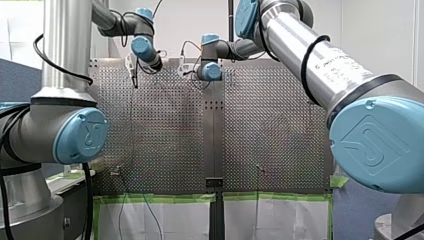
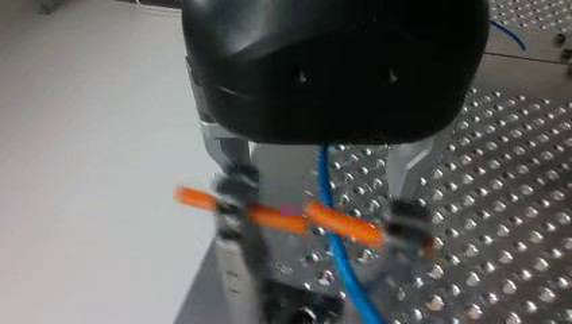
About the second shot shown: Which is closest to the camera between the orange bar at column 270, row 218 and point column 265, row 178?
the orange bar at column 270, row 218
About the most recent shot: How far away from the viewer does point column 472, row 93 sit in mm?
356 mm
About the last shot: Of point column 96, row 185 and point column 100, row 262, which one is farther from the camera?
point column 96, row 185
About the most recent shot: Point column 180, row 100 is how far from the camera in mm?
353 mm
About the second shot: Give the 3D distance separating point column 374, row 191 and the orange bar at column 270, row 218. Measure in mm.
223 mm
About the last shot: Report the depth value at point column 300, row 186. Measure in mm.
281 mm
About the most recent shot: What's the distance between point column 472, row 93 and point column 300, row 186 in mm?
186 mm
